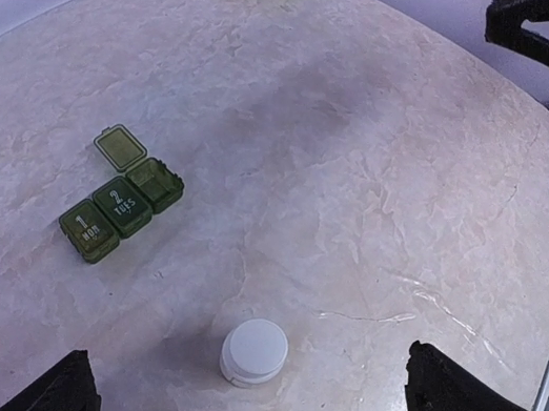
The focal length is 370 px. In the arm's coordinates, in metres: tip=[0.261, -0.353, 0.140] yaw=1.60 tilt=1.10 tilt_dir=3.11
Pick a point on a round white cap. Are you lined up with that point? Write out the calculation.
Round white cap: pixel (256, 346)
Where the gripper would land, going straight down: (227, 402)
Gap right in the image ≈ 0.012 m
Gap up in the image ≈ 0.024 m
Image right, in the arm's axes = (cos(yaw), sin(yaw)) = (cos(1.60), sin(1.60)) = (-0.029, 1.000)
Image up, in the arm's axes = (-sin(yaw), cos(yaw)) = (-1.000, -0.029)
Move = gap right · image right + gap up · image up = 0.012 · (-0.029, 1.000) + 0.024 · (-1.000, -0.029) = (-0.024, 0.011) m
Goal = tip + move = (0.261, -0.353) + (-0.024, 0.011) = (0.237, -0.342) m
Length of the move = √((-0.024)² + 0.011²) = 0.026 m
Lined up (within 0.02 m)? 0.026 ≥ 0.02, so no
